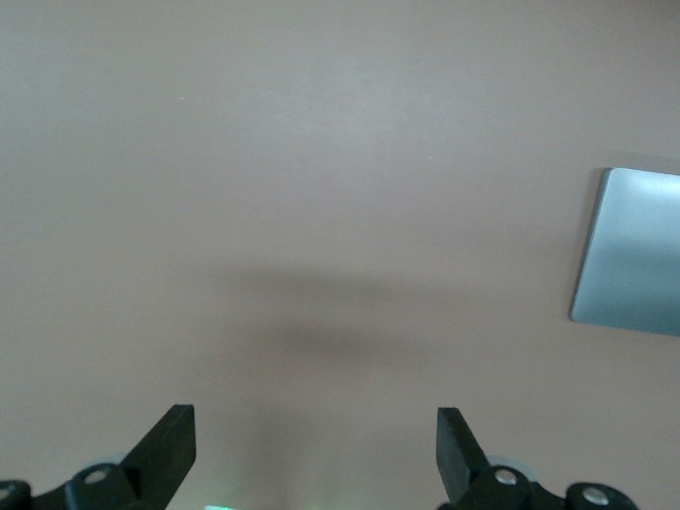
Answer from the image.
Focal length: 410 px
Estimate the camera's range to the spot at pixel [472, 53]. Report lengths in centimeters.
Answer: approx. 51 centimeters
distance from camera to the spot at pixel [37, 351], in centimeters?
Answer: approx. 60 centimeters
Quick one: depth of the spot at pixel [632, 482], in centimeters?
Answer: approx. 61 centimeters
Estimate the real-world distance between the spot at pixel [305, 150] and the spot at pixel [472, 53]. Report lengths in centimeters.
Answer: approx. 24 centimeters
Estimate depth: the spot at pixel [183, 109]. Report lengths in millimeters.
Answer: approx. 530 millimeters
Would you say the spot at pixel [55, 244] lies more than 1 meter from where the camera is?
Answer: no
